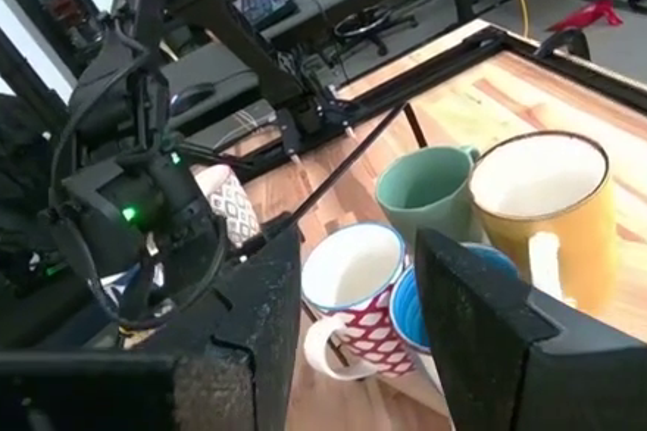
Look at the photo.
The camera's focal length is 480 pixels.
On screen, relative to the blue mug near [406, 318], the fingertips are higher.
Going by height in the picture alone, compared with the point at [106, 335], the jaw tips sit higher.
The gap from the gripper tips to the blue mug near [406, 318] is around 9 in.
